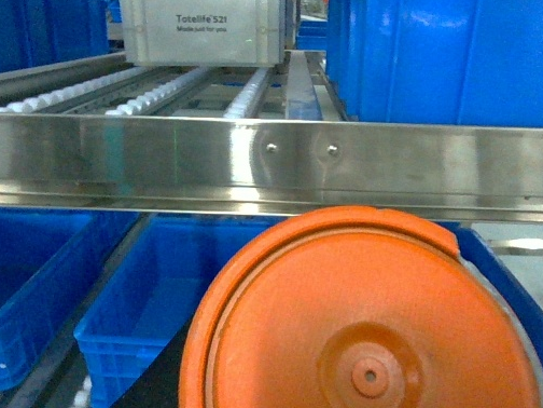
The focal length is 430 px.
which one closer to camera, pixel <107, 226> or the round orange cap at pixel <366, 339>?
the round orange cap at pixel <366, 339>

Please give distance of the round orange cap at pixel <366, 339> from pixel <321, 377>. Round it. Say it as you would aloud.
one centimetre

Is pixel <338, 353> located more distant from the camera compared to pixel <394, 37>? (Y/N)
N

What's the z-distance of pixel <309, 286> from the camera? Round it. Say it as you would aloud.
seven centimetres

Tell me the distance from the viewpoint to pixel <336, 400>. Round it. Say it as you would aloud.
seven centimetres

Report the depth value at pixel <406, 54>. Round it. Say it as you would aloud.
thirty-eight centimetres

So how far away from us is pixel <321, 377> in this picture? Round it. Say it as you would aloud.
seven centimetres

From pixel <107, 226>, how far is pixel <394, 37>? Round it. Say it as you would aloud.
ninety-nine centimetres

